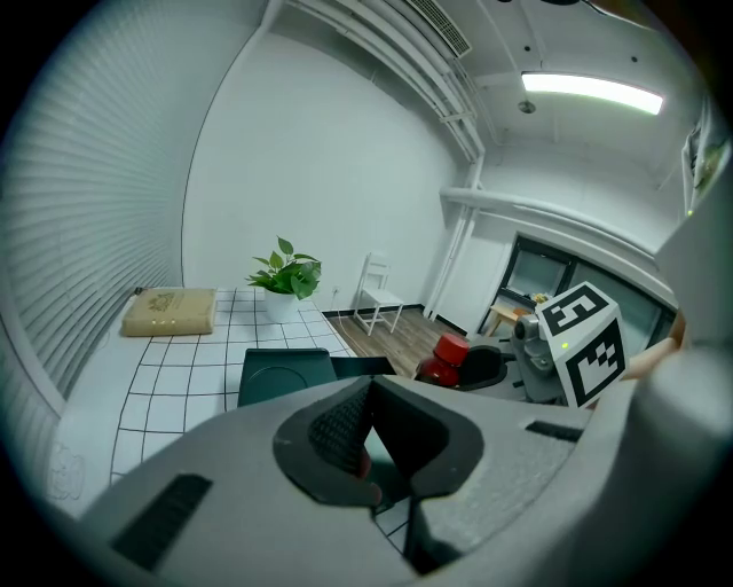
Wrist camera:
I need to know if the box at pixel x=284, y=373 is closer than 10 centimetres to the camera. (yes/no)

no

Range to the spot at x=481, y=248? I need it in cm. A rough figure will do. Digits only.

235

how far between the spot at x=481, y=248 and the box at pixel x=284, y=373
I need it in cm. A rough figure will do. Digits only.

295

